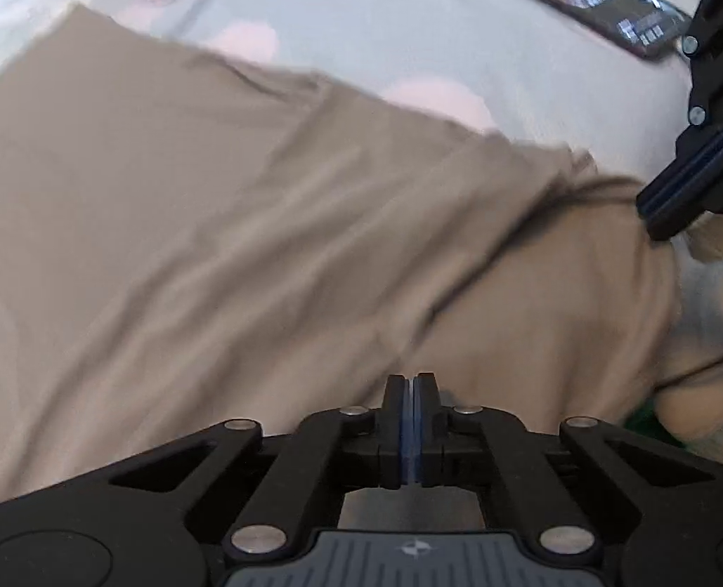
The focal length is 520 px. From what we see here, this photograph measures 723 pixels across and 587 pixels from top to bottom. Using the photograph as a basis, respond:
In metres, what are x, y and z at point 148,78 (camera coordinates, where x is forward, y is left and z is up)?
(0.304, 0.143, 0.138)

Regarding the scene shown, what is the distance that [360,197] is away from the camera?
8.43 inches

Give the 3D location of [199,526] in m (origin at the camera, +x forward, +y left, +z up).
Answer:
(0.068, 0.024, -0.034)

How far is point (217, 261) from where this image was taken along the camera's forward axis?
212 millimetres

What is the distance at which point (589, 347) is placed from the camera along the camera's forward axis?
0.583ft

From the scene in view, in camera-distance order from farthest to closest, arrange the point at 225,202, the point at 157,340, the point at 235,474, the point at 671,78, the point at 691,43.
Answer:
the point at 671,78 → the point at 225,202 → the point at 157,340 → the point at 691,43 → the point at 235,474

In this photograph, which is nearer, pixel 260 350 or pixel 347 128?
pixel 260 350

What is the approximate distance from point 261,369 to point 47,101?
11.42 inches

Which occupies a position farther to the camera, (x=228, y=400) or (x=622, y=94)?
(x=622, y=94)

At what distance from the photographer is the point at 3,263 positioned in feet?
0.785

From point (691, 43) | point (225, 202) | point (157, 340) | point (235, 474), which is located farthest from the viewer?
point (225, 202)

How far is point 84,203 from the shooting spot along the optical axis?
25.1 centimetres

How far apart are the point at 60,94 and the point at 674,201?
1.273 ft

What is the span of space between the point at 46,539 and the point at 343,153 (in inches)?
8.06

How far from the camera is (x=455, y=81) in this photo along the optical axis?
0.863ft

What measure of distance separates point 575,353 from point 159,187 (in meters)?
0.205

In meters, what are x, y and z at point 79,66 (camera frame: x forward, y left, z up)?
(0.337, 0.224, 0.170)

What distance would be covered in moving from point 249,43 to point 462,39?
138mm

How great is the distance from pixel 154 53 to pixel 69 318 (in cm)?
20.7

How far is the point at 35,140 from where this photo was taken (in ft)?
0.969

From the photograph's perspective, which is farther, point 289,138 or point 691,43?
point 289,138

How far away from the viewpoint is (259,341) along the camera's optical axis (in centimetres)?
19.3

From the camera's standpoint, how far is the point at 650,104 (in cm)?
24.6
